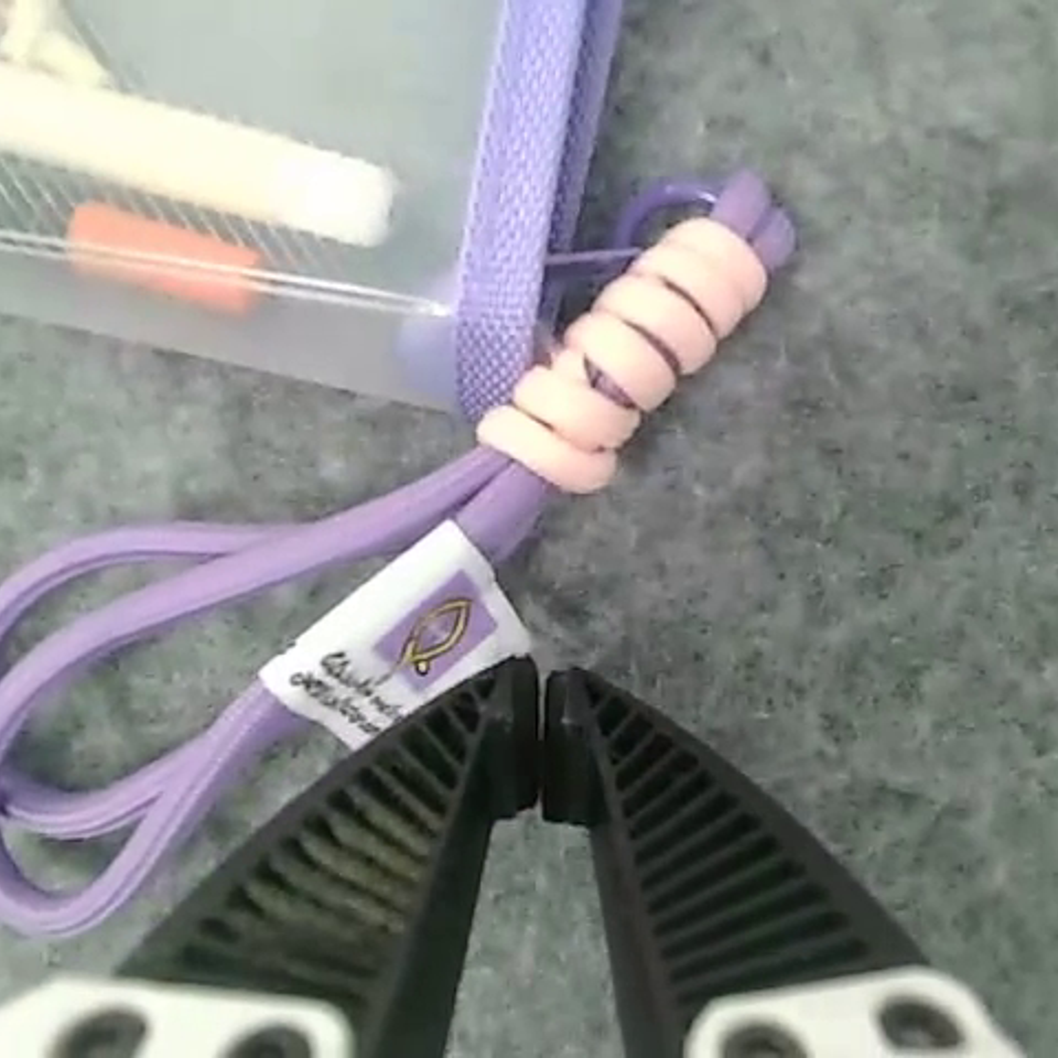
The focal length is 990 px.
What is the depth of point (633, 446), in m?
0.142
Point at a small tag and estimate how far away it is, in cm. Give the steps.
Pixel: (430, 622)
Edge pixels: (306, 717), (495, 580)
Apparent size = sqrt((495 - 306)**2 + (717 - 580)**2) = 233 px
True size ~ 3.0 cm
Depth = focal length * true size / apparent size = 990 * 3.0 / 233 = 12.7 cm
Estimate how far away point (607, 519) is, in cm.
14.0
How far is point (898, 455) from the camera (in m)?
0.142
